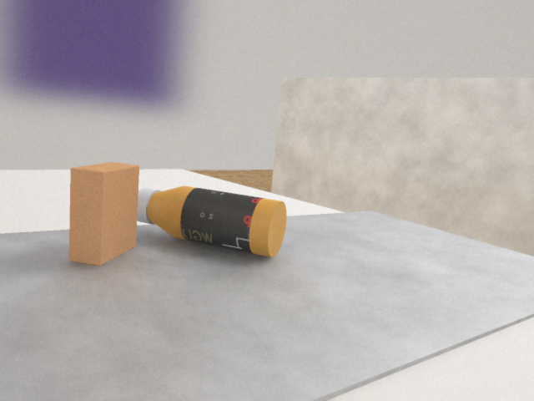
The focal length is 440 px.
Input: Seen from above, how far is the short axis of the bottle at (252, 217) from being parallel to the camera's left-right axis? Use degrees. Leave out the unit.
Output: 71
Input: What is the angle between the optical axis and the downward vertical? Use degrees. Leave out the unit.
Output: 80
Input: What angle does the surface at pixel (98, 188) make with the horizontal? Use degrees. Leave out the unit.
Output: 90
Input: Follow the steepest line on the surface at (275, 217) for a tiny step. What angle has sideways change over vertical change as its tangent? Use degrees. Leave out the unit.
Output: 2
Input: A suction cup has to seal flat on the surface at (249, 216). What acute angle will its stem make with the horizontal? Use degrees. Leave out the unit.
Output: 29
